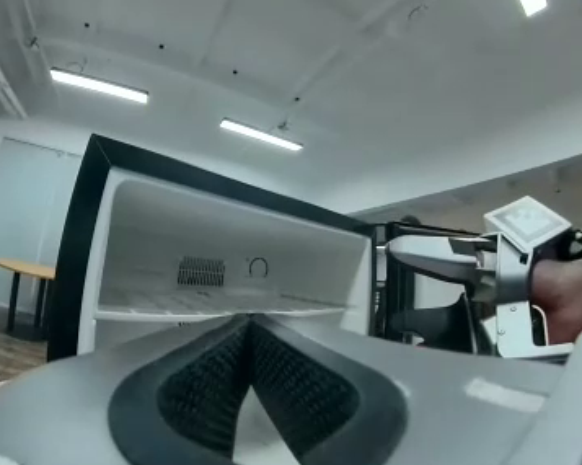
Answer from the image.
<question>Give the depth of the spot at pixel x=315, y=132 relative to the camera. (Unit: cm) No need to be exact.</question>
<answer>The depth is 466 cm.</answer>
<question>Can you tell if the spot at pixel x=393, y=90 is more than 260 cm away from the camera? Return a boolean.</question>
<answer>true</answer>
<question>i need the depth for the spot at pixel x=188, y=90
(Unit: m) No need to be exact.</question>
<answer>3.42 m from the camera.</answer>
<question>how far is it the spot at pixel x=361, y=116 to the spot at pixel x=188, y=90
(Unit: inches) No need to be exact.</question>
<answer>roughly 121 in</answer>
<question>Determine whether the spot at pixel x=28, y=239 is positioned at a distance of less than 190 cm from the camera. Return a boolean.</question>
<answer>false</answer>
